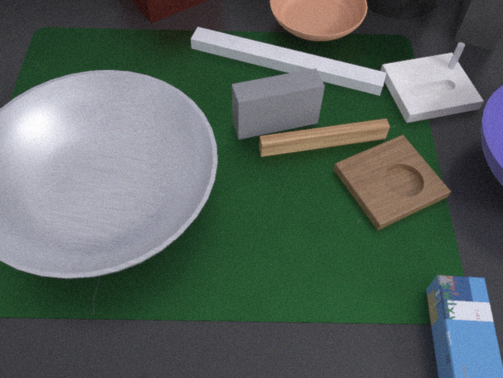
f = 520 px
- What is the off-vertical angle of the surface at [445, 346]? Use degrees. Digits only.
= 2
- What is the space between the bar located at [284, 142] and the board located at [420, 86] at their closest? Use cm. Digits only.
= 2.4
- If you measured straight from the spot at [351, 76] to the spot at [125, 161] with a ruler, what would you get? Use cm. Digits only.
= 20.5
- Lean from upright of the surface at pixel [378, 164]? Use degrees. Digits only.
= 90
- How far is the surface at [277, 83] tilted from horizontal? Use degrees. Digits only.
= 0
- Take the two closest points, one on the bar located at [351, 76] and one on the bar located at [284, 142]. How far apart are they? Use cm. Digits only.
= 4.0
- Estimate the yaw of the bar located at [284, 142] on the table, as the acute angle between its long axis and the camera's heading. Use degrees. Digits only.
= 78
